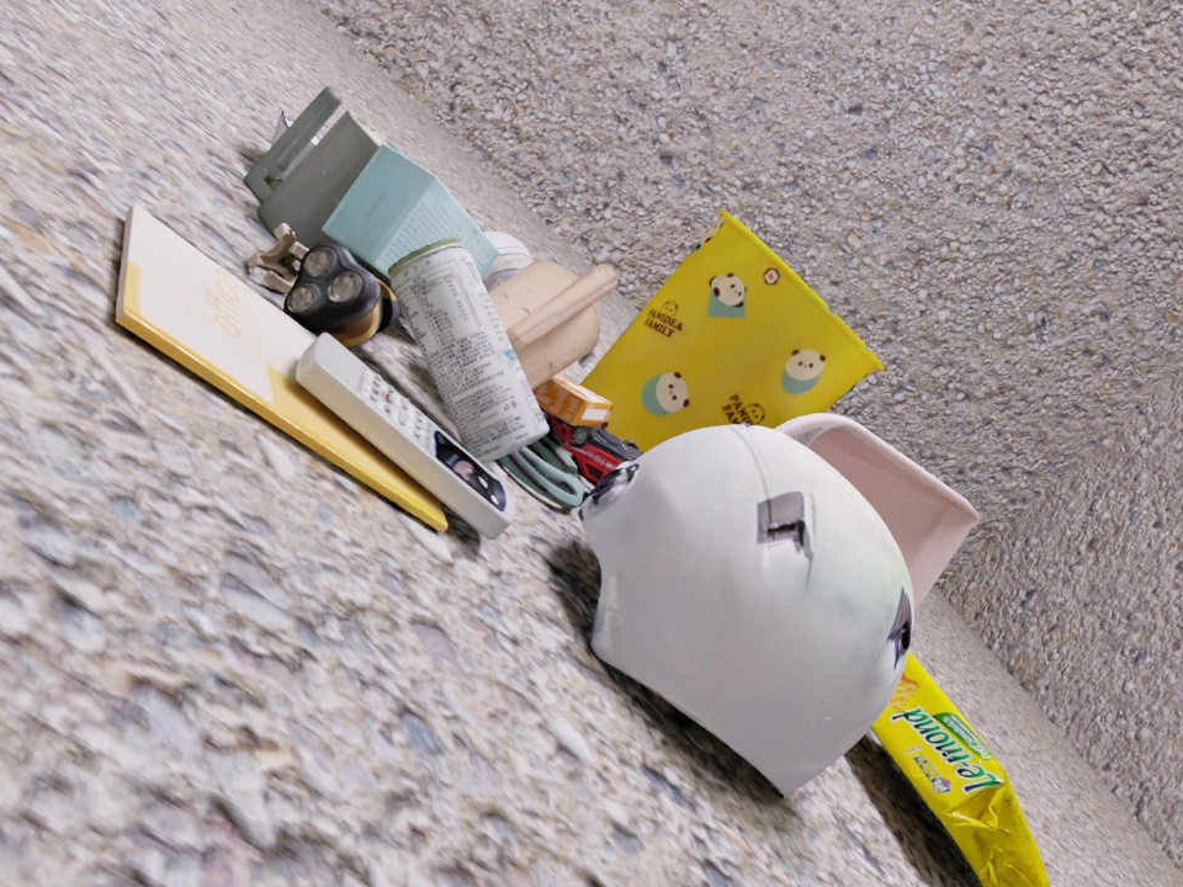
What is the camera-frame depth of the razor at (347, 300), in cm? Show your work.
Edges: (301, 257), (388, 327)
True size parallel to the image plane ≈ 7.5 cm
Apparent size = √((388 − 301)² + (327 − 257)²) = 112 px
Focal length ≈ 1130 px
Depth = focal length × true size / apparent size = 1130 × 7.5 / 112 = 75.7 cm
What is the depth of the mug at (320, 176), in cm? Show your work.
Edges: (363, 125), (271, 232)
True size parallel to the image plane ≈ 10.7 cm
Apparent size = √((363 − 271)² + (232 − 125)²) = 141 px
Depth = focal length × true size / apparent size = 1130 × 10.7 / 141 = 85.8 cm
